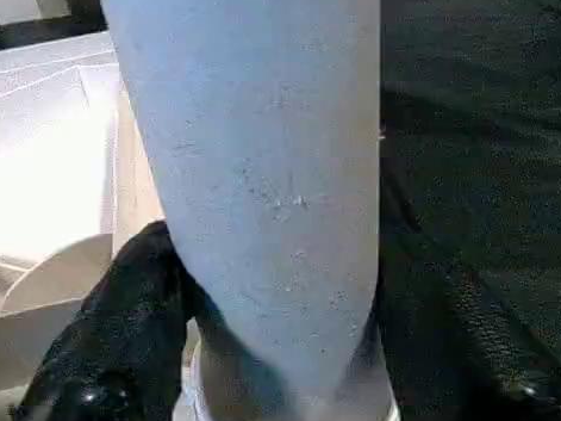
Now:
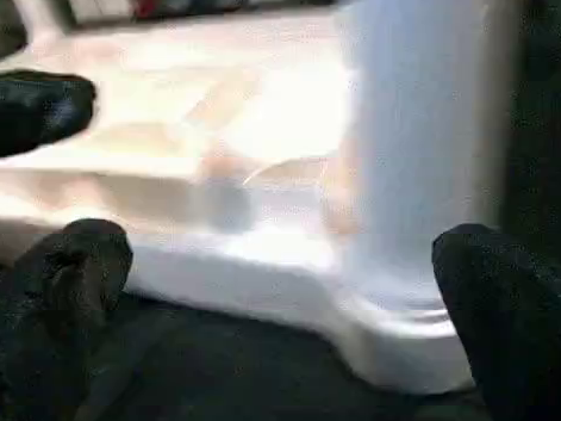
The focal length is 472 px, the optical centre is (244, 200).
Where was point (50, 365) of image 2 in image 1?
on the gripper
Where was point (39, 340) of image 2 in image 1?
on the gripper
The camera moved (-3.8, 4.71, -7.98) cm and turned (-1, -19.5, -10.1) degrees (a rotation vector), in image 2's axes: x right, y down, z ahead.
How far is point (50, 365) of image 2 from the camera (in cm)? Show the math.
Match in image 1: it moves with the camera, so can't triangulate
Depth by eye ≈ 7.0 cm
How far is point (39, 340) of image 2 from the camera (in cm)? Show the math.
Match in image 1: it moves with the camera, so can't triangulate
Depth by eye ≈ 6.8 cm
